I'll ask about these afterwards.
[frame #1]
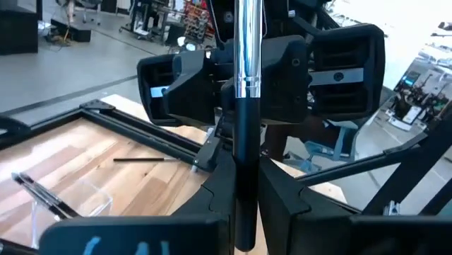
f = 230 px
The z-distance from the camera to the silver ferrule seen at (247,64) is 0.1 m.
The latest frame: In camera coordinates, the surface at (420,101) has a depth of 4.2 m.
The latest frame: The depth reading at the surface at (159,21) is 4.9 m.
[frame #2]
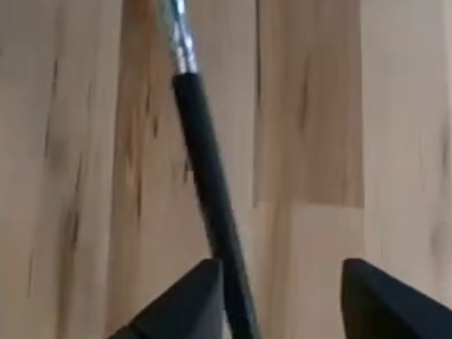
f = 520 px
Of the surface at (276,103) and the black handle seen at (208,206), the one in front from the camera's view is the black handle seen at (208,206).
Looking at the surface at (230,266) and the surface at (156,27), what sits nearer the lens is the surface at (230,266).
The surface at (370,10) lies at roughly 0.2 m from the camera.
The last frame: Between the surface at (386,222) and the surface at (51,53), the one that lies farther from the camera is the surface at (386,222).
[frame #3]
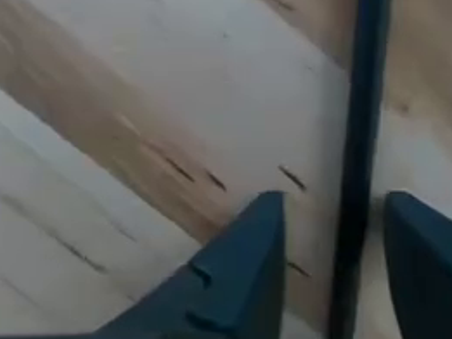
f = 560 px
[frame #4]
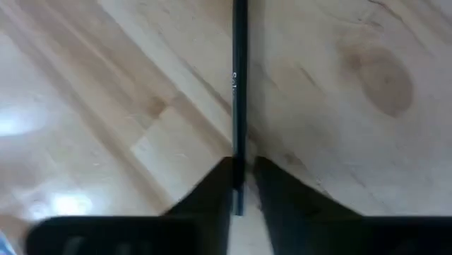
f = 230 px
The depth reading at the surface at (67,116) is 0.1 m.
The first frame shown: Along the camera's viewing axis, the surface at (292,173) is 0.6 m out.
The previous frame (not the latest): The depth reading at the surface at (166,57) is 0.1 m.
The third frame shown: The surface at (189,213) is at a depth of 0.1 m.
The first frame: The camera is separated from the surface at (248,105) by 0.1 m.
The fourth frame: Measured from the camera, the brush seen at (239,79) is 0.1 m away.
